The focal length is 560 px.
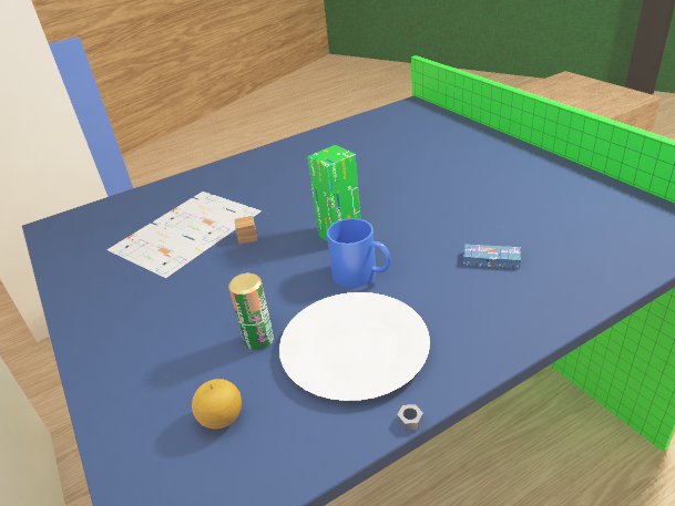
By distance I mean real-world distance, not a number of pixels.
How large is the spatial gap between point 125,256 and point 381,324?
2.032 feet

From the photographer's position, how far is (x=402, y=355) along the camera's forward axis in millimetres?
904

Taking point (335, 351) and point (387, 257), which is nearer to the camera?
point (335, 351)

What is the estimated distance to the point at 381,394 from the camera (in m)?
0.83

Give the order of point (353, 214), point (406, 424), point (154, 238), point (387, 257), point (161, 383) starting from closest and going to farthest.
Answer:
1. point (406, 424)
2. point (161, 383)
3. point (387, 257)
4. point (353, 214)
5. point (154, 238)

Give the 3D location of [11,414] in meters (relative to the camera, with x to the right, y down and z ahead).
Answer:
(-0.818, 0.407, 1.393)

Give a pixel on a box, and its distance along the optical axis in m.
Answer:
(492, 256), 1.075 m

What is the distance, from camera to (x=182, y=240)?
49.84 inches

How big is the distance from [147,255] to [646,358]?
4.108 ft

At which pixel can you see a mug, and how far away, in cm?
(355,256), 102.8 cm

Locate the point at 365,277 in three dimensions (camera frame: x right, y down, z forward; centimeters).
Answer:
(5.3, 4.7, 106.4)

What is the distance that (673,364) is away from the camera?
135.9 centimetres

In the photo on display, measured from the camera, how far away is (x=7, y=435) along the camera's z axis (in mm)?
1278

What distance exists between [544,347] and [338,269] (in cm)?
38.7

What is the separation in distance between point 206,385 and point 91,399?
230 mm

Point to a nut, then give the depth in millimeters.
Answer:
(412, 412), 813 millimeters

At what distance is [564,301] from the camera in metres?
0.98

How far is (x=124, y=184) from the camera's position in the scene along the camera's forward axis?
2.53m

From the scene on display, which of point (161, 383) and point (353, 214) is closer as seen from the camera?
point (161, 383)

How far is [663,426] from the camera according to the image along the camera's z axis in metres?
1.46
